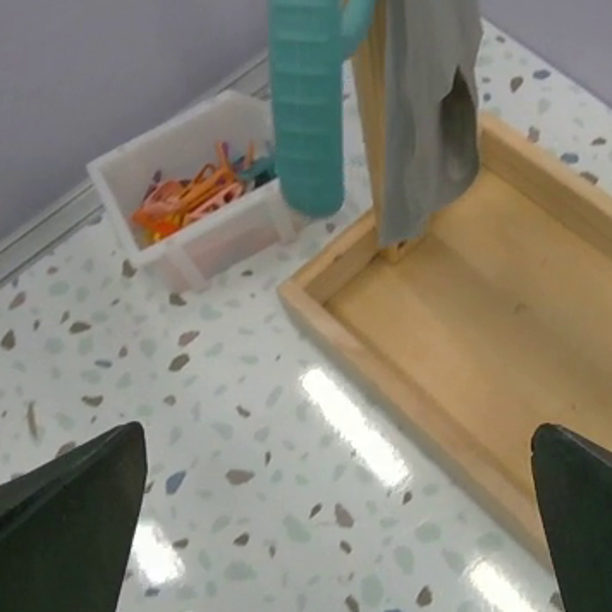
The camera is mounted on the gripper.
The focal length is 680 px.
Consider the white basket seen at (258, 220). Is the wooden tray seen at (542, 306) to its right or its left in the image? right
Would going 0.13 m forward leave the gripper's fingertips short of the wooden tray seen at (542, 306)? yes
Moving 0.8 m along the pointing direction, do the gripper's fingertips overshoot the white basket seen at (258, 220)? yes
